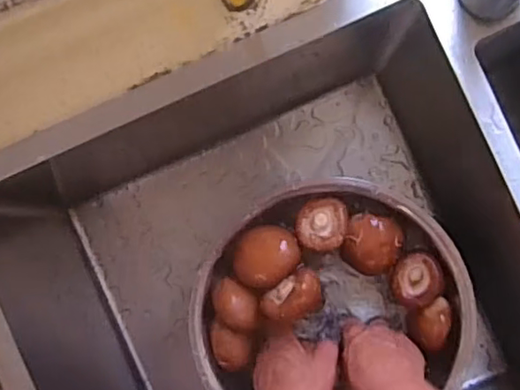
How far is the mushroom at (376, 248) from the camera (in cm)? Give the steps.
Endpoints: (372, 213), (372, 276)
Actual size: about 6.4 cm
Apparent size = 276 - 213 = 63 px
Focal length: about 590 px
Distance = focal length * actual size / apparent size = 590 * 6.4 / 63 = 59.9 cm
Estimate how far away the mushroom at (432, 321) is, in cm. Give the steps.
Endpoints: (436, 298), (436, 353)
Actual size: about 5.5 cm
Apparent size = 353 - 298 = 55 px
Distance = focal length * actual size / apparent size = 590 * 5.5 / 55 = 59.0 cm
